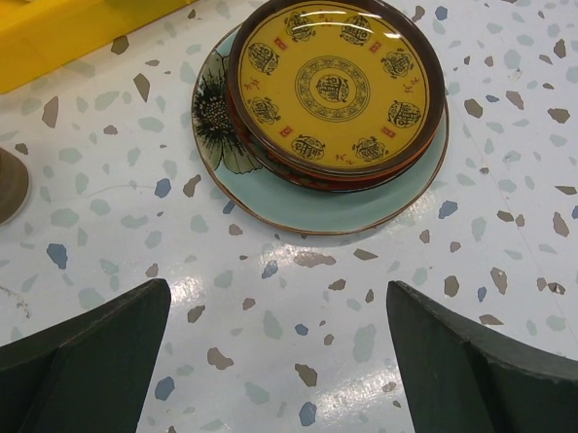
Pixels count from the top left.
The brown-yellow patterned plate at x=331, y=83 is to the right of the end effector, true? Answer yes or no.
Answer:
Yes.
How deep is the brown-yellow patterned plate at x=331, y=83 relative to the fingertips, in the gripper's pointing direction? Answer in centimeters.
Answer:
17.8 cm.
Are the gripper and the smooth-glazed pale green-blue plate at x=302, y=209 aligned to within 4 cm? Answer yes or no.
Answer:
No.
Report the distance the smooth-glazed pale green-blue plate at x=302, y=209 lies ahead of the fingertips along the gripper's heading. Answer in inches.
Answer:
4.4 in.
